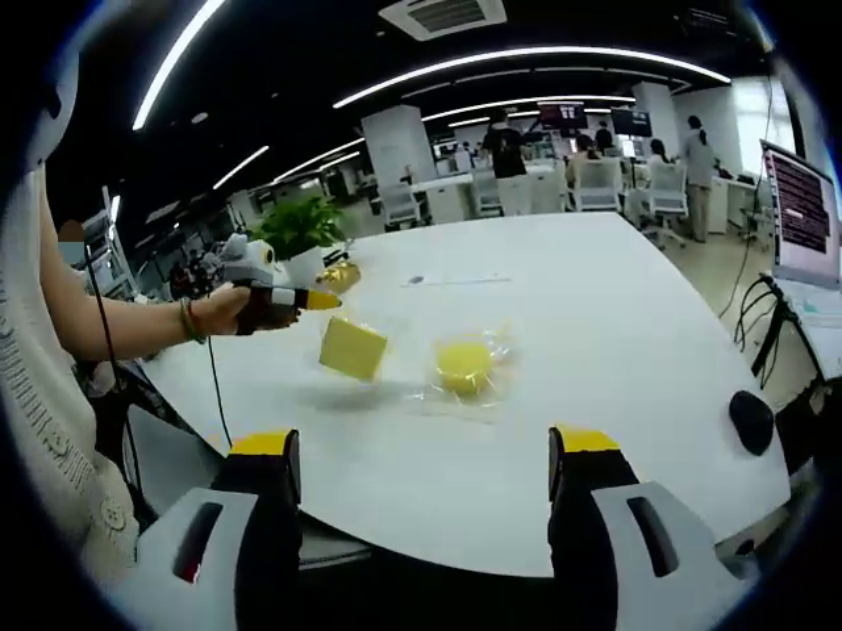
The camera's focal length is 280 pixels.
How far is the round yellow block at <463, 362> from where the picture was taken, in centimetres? 37.3
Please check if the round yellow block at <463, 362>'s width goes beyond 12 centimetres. No
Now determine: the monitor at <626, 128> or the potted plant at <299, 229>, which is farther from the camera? monitor
